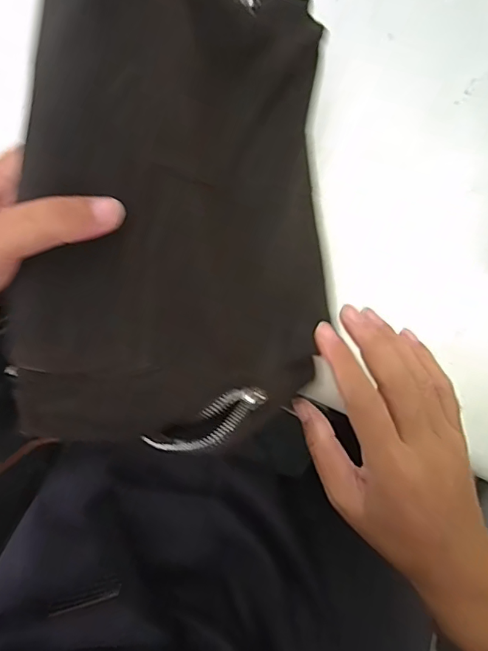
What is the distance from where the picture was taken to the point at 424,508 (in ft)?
1.024

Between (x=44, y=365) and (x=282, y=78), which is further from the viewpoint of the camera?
(x=282, y=78)

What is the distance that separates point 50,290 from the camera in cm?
22.5

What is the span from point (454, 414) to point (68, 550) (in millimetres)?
347

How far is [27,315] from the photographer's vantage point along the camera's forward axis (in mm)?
224

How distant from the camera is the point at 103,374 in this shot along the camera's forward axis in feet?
0.818

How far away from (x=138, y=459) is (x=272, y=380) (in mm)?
220

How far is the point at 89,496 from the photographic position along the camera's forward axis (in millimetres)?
459

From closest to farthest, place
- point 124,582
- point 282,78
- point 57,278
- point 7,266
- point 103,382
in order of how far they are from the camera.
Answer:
point 7,266 → point 57,278 → point 103,382 → point 282,78 → point 124,582

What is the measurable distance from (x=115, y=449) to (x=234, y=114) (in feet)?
1.096

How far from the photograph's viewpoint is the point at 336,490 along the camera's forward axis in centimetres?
34.2

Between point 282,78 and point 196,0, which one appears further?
point 282,78

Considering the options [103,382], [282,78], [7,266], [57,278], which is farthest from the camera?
[282,78]

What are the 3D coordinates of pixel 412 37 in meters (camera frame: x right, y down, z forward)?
(0.159, -0.284, 0.469)

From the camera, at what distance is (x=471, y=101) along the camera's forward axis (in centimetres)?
46.8

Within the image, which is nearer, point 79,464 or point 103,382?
point 103,382

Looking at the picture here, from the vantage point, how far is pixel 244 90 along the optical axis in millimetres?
285

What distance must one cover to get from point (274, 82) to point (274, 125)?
0.028 m

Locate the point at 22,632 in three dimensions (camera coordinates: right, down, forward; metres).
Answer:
(-0.196, 0.261, 0.420)

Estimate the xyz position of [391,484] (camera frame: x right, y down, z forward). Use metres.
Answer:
(0.078, 0.087, 0.312)

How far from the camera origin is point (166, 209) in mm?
247

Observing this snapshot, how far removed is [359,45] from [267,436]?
41.4cm

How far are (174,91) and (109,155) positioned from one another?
0.053 metres
